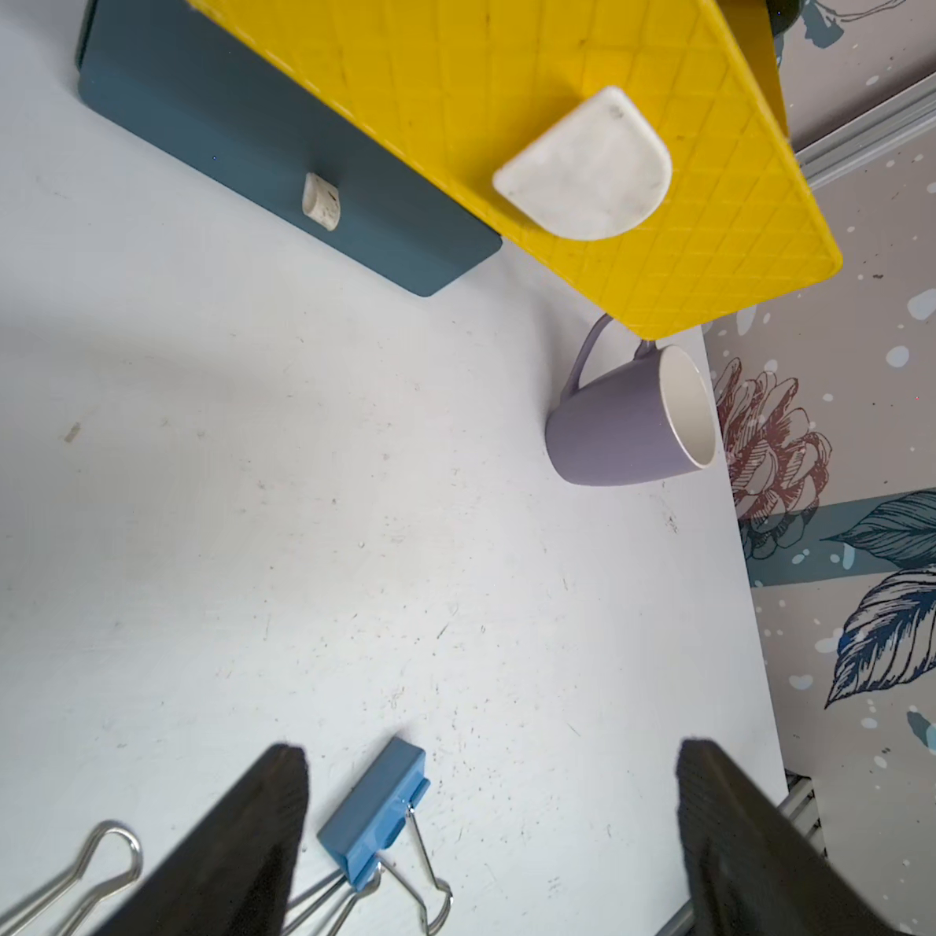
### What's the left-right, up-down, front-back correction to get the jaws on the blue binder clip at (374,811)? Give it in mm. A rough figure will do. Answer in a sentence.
In the end effector's own frame, reaching the blue binder clip at (374,811) takes a move of 51 millimetres to the left, 140 millimetres down and 77 millimetres forward.

